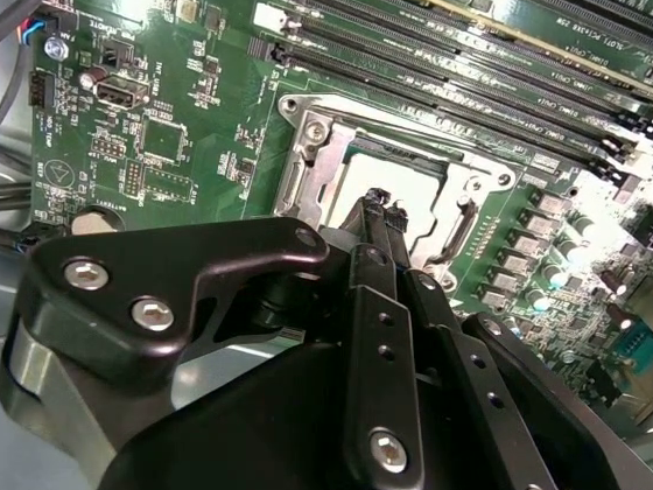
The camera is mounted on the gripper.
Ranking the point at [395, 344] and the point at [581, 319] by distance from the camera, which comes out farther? point at [581, 319]
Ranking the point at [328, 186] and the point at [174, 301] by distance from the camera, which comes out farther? point at [328, 186]
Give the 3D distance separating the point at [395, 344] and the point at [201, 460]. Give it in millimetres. 41
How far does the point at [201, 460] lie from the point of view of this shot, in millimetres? 60
